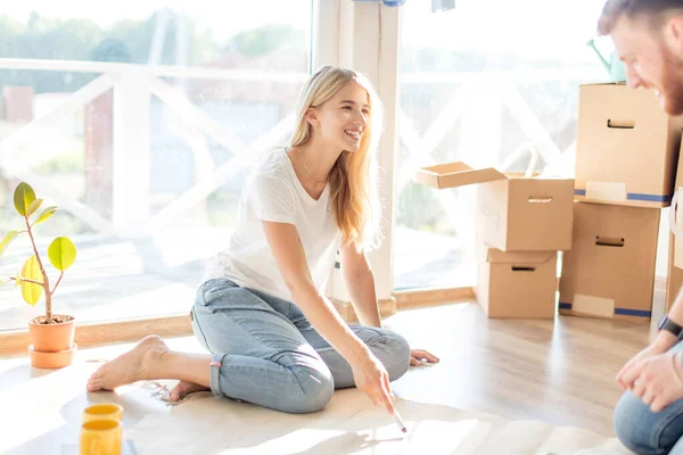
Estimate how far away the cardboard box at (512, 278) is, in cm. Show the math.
Edge pixels: (477, 282), (558, 282)
Actual size: about 28.3 cm
Size in the image = 558 - 477 = 81 px
Focal length: about 870 px
Distance from the camera = focal length * actual size / size in the image = 870 * 28.3 / 81 = 304.0 cm
